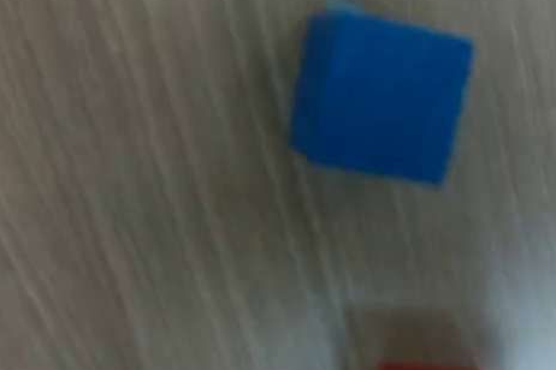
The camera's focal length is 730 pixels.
<question>What sign is the blue cube at (382, 83)'s horizontal offset from centre if leftward counts as positive, negative or positive? Return JSON.</question>
<answer>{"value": "negative"}</answer>
<question>If the robot turns its camera a little to the left, does the blue cube at (382, 83) move toward the middle of the view? Return JSON.</question>
<answer>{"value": "no"}</answer>
